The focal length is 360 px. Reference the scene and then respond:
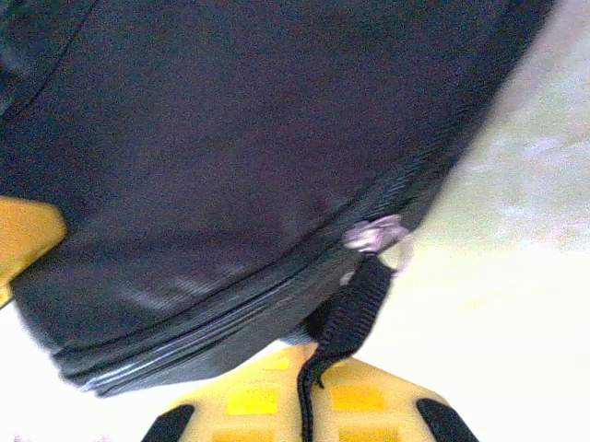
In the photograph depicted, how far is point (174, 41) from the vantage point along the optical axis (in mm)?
176

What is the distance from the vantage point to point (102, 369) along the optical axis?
5.23 inches

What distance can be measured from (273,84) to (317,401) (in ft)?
0.450

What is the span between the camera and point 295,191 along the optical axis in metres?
0.150

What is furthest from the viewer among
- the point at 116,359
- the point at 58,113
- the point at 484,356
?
the point at 58,113

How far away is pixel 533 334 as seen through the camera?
14.7cm

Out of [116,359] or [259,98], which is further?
[259,98]

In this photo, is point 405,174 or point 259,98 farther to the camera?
point 259,98

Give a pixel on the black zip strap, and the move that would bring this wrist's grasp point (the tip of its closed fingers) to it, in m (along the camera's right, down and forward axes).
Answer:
[355, 304], offset (0.013, -0.016, -0.003)

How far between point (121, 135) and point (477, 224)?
176mm

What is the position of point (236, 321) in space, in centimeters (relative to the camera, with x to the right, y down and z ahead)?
(-2.2, 3.6, 12.9)

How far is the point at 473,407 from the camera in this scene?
156mm

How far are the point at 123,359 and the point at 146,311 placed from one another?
0.018 m

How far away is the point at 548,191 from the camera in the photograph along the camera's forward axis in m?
0.144

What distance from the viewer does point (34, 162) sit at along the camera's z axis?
200 millimetres

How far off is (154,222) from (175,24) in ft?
0.328

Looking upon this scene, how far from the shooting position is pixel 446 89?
145mm

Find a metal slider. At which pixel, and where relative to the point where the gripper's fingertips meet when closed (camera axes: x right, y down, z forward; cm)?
(372, 235), offset (2.6, -3.1, 4.0)

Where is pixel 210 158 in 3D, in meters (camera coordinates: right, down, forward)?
(-0.040, -0.029, 0.163)
